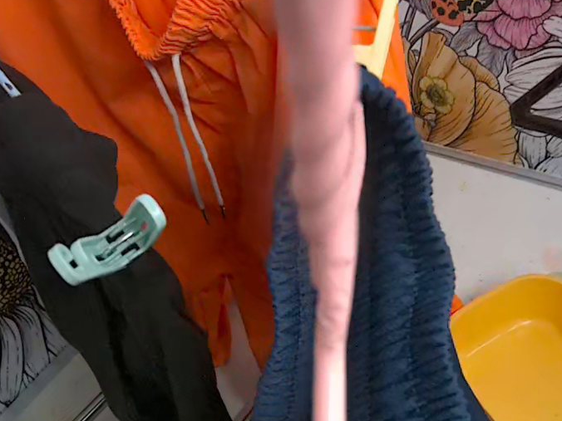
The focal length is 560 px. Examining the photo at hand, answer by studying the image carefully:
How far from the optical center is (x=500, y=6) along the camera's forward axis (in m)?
0.77

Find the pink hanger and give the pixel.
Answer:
[322,75]

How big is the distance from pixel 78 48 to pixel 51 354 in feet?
1.29

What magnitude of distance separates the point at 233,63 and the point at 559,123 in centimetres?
24.1

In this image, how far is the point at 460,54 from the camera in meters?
0.84

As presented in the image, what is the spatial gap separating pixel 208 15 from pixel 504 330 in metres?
0.44

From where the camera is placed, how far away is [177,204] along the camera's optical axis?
0.58 meters

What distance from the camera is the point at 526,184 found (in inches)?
30.42

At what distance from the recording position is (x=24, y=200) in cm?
25.8

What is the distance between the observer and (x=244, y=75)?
17.30 inches

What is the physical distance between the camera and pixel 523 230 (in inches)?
28.26

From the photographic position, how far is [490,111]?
85.7 cm

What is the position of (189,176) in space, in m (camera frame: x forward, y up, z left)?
(0.511, 0.024, 0.077)

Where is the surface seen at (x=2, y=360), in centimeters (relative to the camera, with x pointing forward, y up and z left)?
(67.4, -17.0, 32.2)
